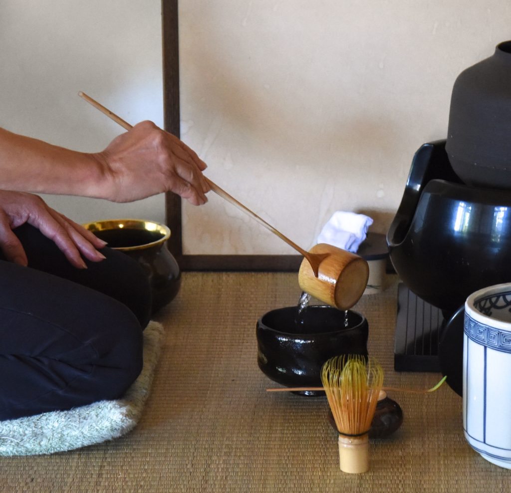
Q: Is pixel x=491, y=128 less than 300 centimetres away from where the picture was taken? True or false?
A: true
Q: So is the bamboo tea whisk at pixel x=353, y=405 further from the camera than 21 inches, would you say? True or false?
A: true
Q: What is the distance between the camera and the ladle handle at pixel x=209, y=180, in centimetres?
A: 118.8 centimetres
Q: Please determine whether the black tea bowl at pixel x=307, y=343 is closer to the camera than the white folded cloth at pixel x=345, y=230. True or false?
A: true
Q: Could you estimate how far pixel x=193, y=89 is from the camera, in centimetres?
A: 157.2 centimetres
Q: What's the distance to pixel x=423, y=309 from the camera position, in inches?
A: 56.4 inches
